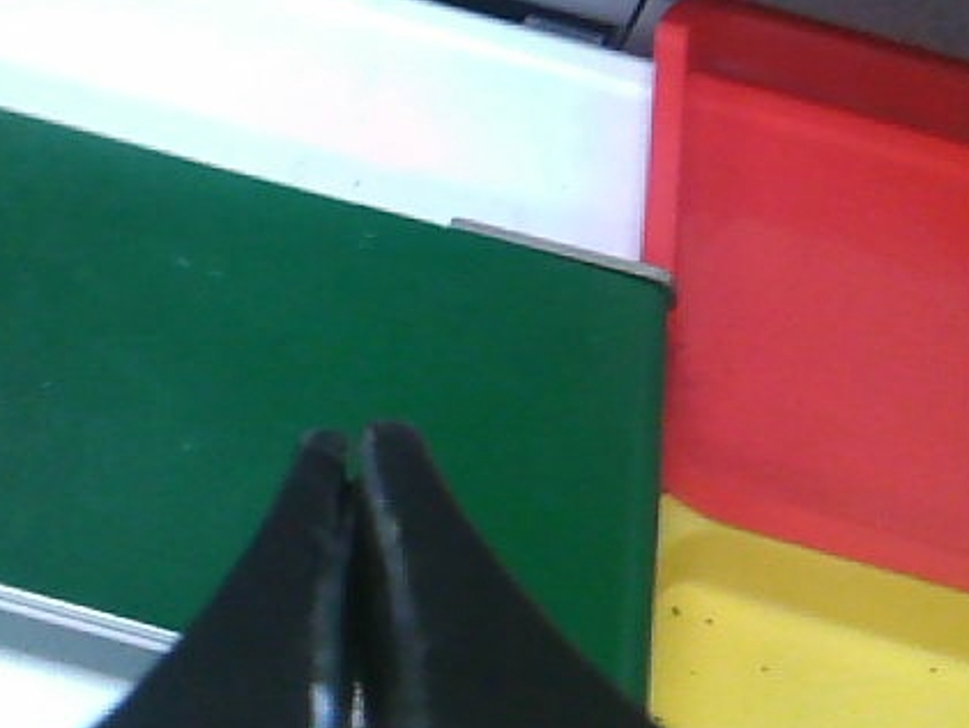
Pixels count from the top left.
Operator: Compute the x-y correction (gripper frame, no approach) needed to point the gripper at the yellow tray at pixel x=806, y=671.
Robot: right 14.6 cm, down 20.6 cm
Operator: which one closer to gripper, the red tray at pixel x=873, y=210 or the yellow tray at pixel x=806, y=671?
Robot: yellow tray
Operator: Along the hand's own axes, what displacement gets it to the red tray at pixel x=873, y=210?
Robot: right 22.3 cm, down 10.5 cm, forward 37.1 cm
